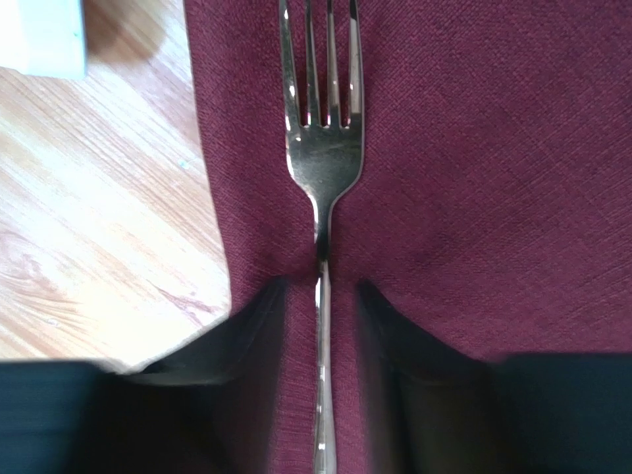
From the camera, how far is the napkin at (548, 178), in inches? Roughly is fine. 5 inches.
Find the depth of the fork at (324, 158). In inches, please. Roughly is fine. 5 inches.
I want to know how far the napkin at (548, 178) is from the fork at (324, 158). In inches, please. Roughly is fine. 3 inches.
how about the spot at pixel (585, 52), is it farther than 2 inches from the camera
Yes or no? Yes.
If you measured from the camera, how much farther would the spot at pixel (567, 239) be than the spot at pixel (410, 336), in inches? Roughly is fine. 2 inches.
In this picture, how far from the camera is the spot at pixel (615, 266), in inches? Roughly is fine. 6 inches.
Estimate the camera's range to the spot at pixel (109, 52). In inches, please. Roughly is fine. 5 inches.
